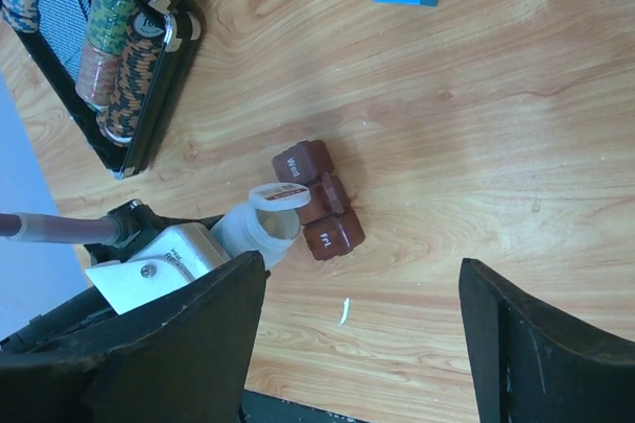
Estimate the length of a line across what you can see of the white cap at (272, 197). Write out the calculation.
Actual span ~ 4.2 cm
Edge pixels: (249, 197), (310, 197)
Span in the image = 310 - 249 = 61 px
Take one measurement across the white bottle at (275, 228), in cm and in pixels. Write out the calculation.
Actual span ~ 4.1 cm
Edge pixels: (247, 200), (291, 244)
Span in the image = sqrt((291 - 247)**2 + (244 - 200)**2) = 62 px
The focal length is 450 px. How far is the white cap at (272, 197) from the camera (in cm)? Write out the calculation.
Distance = focal length * actual span / span in the image = 450 * 4.2 / 61 = 31.0 cm
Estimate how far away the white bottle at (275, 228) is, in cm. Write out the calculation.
Distance = focal length * actual span / span in the image = 450 * 4.1 / 62 = 29.8 cm
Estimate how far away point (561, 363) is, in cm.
6.2
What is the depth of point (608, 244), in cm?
24.0
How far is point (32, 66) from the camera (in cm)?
58.5
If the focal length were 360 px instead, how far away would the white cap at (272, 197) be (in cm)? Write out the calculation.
Distance = focal length * actual span / span in the image = 360 * 4.2 / 61 = 24.8 cm
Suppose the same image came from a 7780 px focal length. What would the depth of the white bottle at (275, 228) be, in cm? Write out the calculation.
Distance = focal length * actual span / span in the image = 7780 * 4.1 / 62 = 514.5 cm
